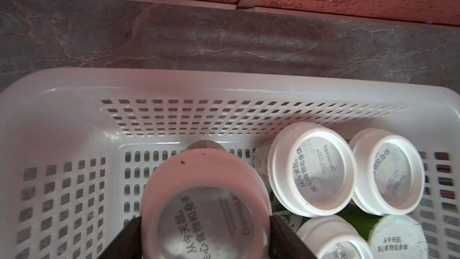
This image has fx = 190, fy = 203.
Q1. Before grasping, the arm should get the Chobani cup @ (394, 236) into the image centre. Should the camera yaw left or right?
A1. Right.

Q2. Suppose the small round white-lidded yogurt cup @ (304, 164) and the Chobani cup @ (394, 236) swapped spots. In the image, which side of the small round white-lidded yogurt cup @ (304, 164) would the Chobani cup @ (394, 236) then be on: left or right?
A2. Left.

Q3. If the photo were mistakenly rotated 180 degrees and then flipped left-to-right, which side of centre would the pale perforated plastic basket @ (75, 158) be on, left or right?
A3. Left.

